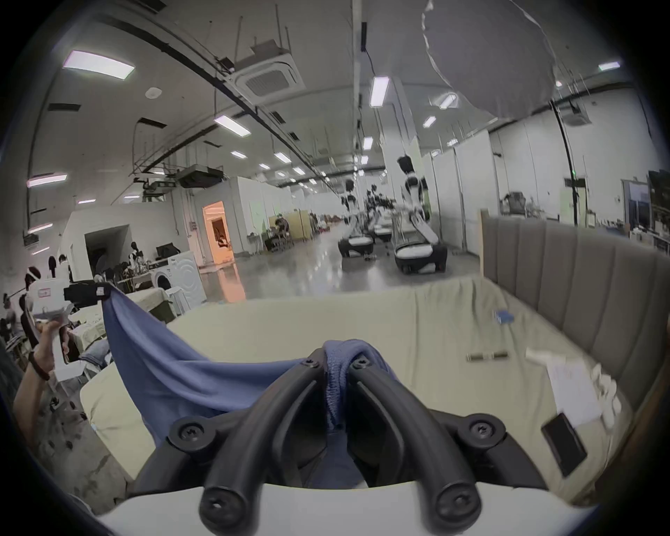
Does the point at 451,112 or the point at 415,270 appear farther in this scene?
the point at 451,112

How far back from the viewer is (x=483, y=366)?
402 millimetres

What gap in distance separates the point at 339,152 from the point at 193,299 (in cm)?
797.1

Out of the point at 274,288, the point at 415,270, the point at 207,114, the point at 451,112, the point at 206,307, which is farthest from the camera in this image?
the point at 451,112

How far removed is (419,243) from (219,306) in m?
2.45

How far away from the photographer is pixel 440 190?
349.0cm

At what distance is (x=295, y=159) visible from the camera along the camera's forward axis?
7.47 meters

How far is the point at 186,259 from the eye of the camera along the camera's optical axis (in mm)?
2435

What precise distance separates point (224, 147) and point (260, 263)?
5.96m

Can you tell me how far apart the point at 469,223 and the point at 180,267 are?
4468 millimetres

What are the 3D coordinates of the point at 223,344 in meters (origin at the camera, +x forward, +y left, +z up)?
(0.727, 0.479, -0.329)

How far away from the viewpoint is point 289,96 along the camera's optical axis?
4753 millimetres

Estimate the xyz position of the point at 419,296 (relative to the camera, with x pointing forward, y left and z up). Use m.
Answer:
(0.906, -0.414, -0.136)

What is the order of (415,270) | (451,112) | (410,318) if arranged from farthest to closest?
(451,112) > (415,270) > (410,318)

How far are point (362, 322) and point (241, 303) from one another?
0.84 metres

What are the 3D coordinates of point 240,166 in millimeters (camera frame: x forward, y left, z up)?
(7459, 4194, 4517)

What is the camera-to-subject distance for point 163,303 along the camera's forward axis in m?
1.63

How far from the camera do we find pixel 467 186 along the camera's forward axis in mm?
2481

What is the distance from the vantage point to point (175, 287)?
2051mm

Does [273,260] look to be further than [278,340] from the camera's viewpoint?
Yes

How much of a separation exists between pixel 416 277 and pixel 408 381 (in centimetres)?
218.4

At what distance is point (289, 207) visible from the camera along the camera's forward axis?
310.63 inches
